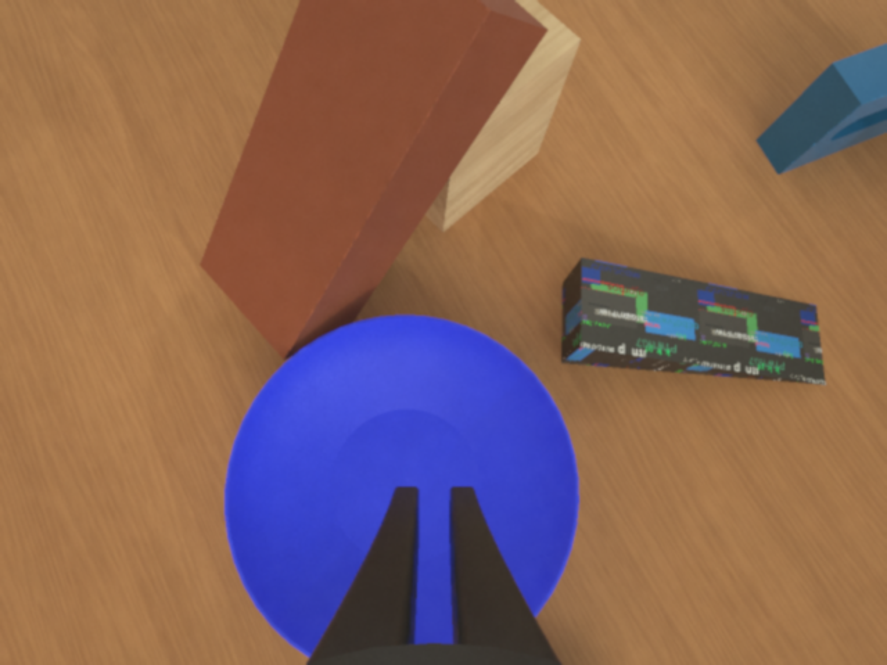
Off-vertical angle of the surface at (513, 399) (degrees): 47
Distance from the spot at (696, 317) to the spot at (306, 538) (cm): 22.4
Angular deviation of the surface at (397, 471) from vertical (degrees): 90
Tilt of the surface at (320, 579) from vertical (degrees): 58
